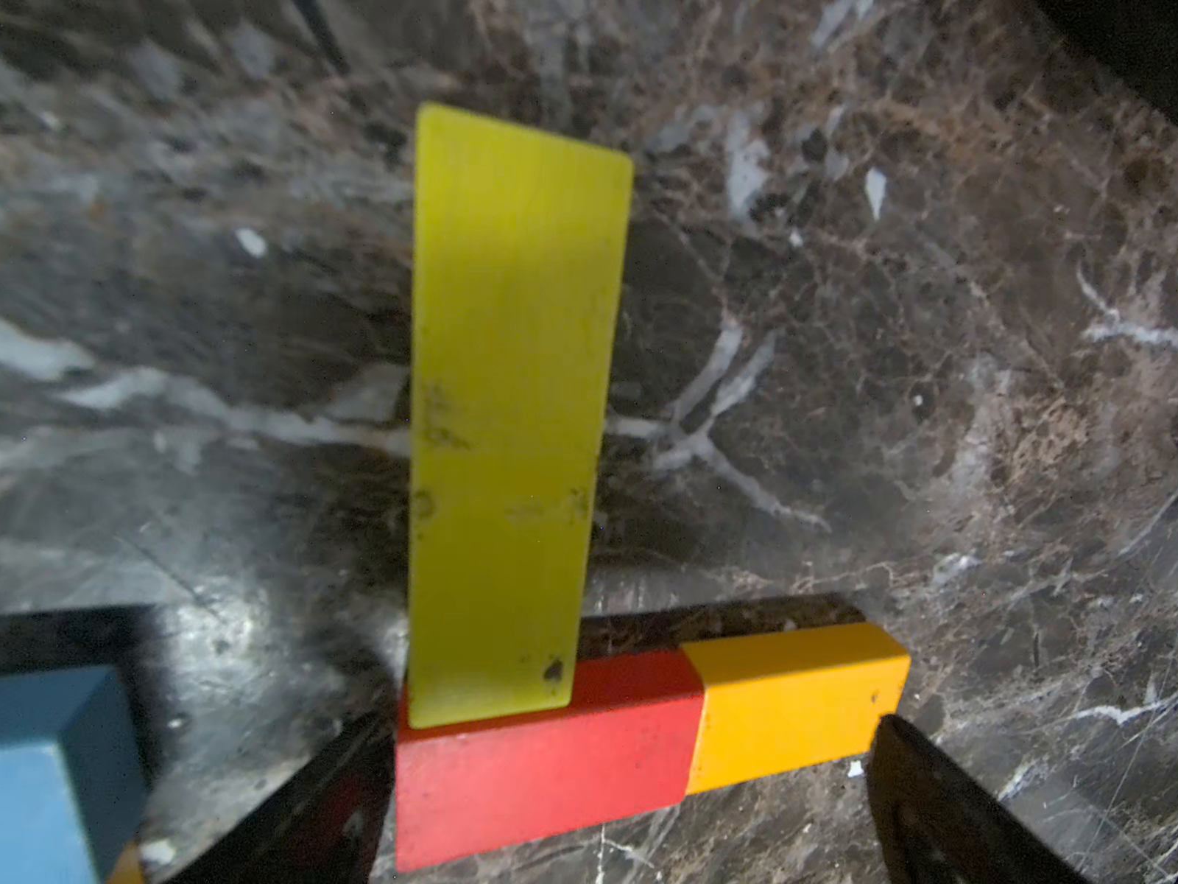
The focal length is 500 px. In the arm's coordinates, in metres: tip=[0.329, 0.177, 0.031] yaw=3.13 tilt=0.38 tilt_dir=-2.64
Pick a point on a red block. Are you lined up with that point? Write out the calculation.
Red block: at (540, 757)
Where the gripper would land: (618, 703)
Offset right in the picture ~ -0.016 m
Offset up in the picture ~ -0.007 m
Picture right, in the arm's axes = (cos(yaw), sin(yaw)) = (cos(3.13), sin(3.13)) = (-1.000, 0.012)
Picture up, in the arm's axes = (-sin(yaw), cos(yaw)) = (-0.012, -1.000)
Move = offset right * picture right + offset up * picture up = -0.016 * (-1.000, 0.012) + (-0.007) * (-0.012, -1.000) = (0.016, 0.007) m
New position = tip + move = (0.329, 0.177) + (0.016, 0.007) = (0.345, 0.184) m
Distance to move = sqrt(0.016**2 + 0.007**2) = 0.017 m
Lined up (within 0.02 m)? 0.017 < 0.02, so yes
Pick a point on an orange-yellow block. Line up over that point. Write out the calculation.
Orange-yellow block: at (792, 705)
Where the gripper would land: (618, 703)
Offset right in the picture ~ 0.044 m
Offset up in the picture ~ -0.012 m
Picture right, in the arm's axes = (cos(yaw), sin(yaw)) = (cos(3.13), sin(3.13)) = (-1.000, 0.012)
Picture up, in the arm's axes = (-sin(yaw), cos(yaw)) = (-0.012, -1.000)
Move = offset right * picture right + offset up * picture up = 0.044 * (-1.000, 0.012) + (-0.012) * (-0.012, -1.000) = (-0.044, 0.013) m
New position = tip + move = (0.329, 0.177) + (-0.044, 0.013) = (0.285, 0.190) m
Distance to move = sqrt((-0.044)**2 + 0.013**2) = 0.046 m
Lined up to begin with (within 0.02 m)? 0.046 >= 0.02, so no
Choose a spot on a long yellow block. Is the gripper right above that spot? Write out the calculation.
Long yellow block: at (509, 397)
Where the gripper would land: (618, 703)
Offset right in the picture ~ -0.019 m
Offset up in the picture ~ 0.061 m
Picture right, in the arm's axes = (cos(yaw), sin(yaw)) = (cos(3.13), sin(3.13)) = (-1.000, 0.012)
Picture up, in the arm's axes = (-sin(yaw), cos(yaw)) = (-0.012, -1.000)
Move = offset right * picture right + offset up * picture up = -0.019 * (-1.000, 0.012) + 0.061 * (-0.012, -1.000) = (0.018, -0.061) m
New position = tip + move = (0.329, 0.177) + (0.018, -0.061) = (0.347, 0.116) m
Distance to move = sqrt(0.018**2 + (-0.061)**2) = 0.064 m
Lined up (within 0.02 m)? 0.064 >= 0.02, so no
